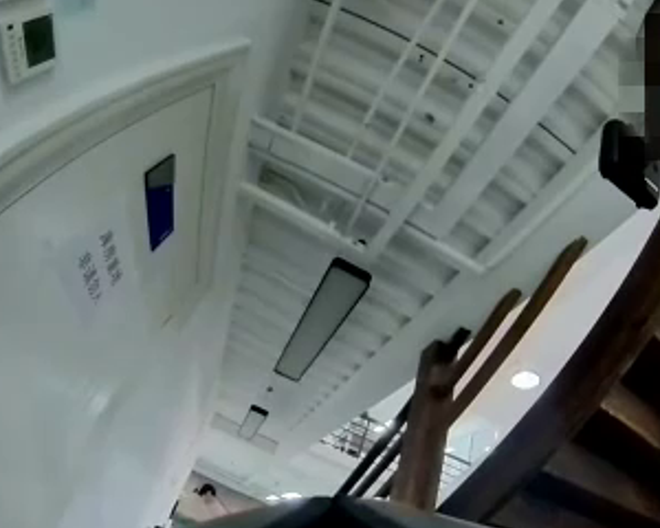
Is the spot at pixel [172, 383] farther from the camera than the spot at pixel [309, 227], or is it the other way around?
the spot at pixel [172, 383]
Please identify which of the spot at pixel [522, 113] and the spot at pixel [469, 49] is nearest the camera.
the spot at pixel [522, 113]
how far away is the spot at pixel [157, 485] from the camera in this shot
Roughly is fine.
2.27 m
Tell me if the spot at pixel [394, 47] is beyond 2.6 m from the camera. Write 1 for yes and 0 for no.
0
